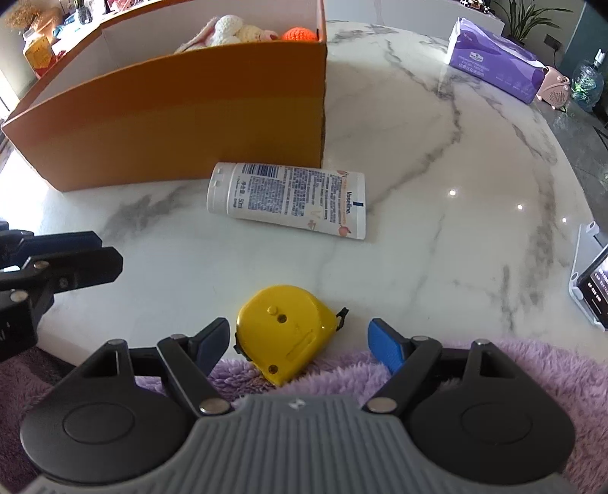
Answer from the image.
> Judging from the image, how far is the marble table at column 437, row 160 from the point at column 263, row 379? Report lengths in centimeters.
23.3
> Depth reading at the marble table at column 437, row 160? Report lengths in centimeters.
23.3
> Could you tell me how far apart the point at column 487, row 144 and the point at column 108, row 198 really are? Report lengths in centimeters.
39.5
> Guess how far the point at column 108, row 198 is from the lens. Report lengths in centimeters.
22.2
